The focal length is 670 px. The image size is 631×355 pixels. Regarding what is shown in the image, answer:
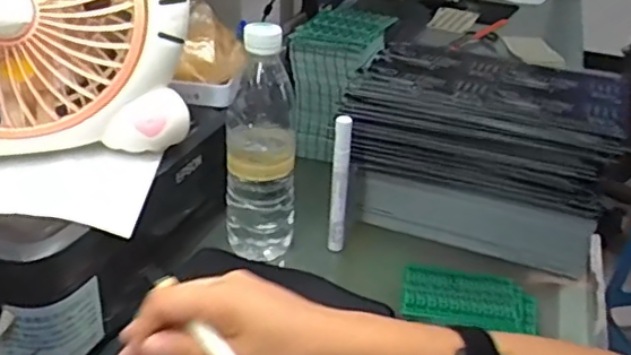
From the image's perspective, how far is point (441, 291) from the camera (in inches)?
23.49

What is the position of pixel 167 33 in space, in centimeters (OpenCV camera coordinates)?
(-11.7, -11.4, 53.8)

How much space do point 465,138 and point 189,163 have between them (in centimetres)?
25.4

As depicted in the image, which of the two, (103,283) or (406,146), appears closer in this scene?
(103,283)

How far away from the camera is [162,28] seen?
0.535m

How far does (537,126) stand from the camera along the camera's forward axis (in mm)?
576

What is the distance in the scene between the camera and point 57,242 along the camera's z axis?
1.559ft

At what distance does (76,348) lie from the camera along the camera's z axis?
51.1cm

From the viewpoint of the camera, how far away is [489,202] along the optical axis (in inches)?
25.46

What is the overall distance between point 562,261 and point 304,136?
0.353 m

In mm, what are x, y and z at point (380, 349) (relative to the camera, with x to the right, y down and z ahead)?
(40, 105, 409)

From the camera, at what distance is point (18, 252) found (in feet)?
1.535

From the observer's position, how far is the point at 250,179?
618 millimetres

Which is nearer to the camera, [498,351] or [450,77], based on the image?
[498,351]

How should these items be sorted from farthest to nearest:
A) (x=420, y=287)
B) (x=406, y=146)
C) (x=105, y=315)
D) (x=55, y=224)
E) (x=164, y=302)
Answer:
(x=406, y=146), (x=420, y=287), (x=105, y=315), (x=55, y=224), (x=164, y=302)

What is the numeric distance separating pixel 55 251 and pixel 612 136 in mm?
446

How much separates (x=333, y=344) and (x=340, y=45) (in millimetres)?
461

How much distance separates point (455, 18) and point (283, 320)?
1071 mm

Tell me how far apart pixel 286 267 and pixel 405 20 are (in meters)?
0.838

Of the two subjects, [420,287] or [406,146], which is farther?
[406,146]

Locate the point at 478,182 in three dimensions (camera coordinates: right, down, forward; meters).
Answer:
(0.156, 0.005, 0.639)

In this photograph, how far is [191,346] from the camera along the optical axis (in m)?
0.405

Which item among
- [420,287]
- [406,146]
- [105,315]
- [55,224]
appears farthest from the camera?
[406,146]
